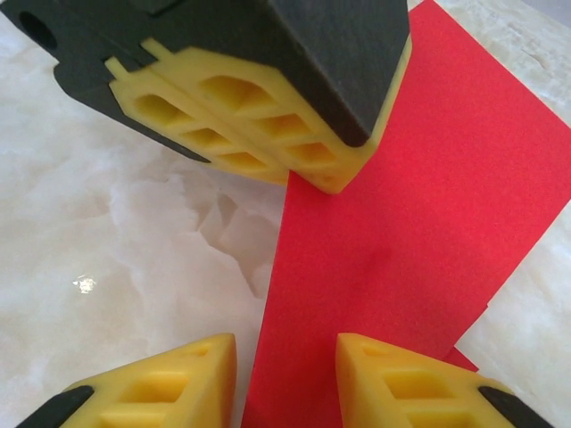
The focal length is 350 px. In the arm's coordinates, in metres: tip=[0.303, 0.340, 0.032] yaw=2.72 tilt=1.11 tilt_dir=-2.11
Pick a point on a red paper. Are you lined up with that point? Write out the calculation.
Red paper: at (399, 259)
Spot straight below the gripper: (281, 358)
Error right in the image ≈ 0.046 m
Error up in the image ≈ 0.039 m
Image right, in the arm's axes = (cos(yaw), sin(yaw)) = (cos(2.72), sin(2.72)) = (-0.912, 0.409)
Image up, in the arm's axes = (-sin(yaw), cos(yaw)) = (-0.409, -0.912)
Move = error right × image right + error up × image up = 0.046 × (-0.912, 0.409) + 0.039 × (-0.409, -0.912) = (-0.058, -0.017) m
Goal = tip + move = (0.303, 0.340) + (-0.058, -0.017) = (0.245, 0.323) m
Distance to move = √((-0.058)² + (-0.017)²) = 0.060 m
Lined up (within 0.02 m)? 0.060 ≥ 0.02, so no
